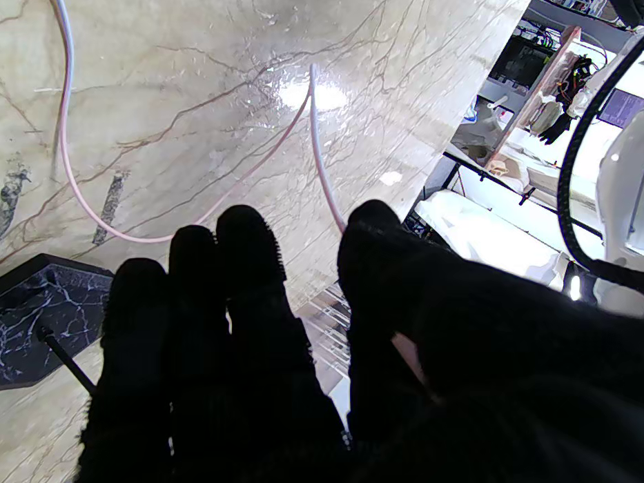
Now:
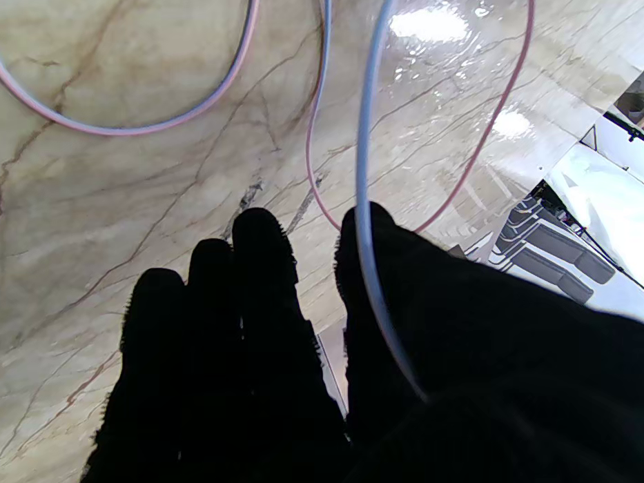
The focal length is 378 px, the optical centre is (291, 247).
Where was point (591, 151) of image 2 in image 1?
[460, 197]
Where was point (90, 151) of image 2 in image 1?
out of view
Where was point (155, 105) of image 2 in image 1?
out of view
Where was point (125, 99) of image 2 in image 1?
out of view
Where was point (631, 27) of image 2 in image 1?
[434, 68]
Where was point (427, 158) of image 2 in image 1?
[260, 170]
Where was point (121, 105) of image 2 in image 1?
out of view
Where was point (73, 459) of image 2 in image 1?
out of view
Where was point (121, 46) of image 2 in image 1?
out of view
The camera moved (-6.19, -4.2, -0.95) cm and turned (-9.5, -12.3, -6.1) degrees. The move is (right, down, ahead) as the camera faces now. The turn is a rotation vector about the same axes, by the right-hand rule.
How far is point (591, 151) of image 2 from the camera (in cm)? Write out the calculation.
Match in image 1: (460, 197)
Lens distortion: small
Without the rotation = (460, 197) rotated by (9.5, 12.3, 6.1) degrees = (587, 146)
Shift in y = 146 − 151 = -5 px, too small to triangulate
Estimated depth ≈ 374.7 cm
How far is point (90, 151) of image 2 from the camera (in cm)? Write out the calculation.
Match in image 1: out of view, so can't triangulate
Estimated depth ≈ 12.4 cm
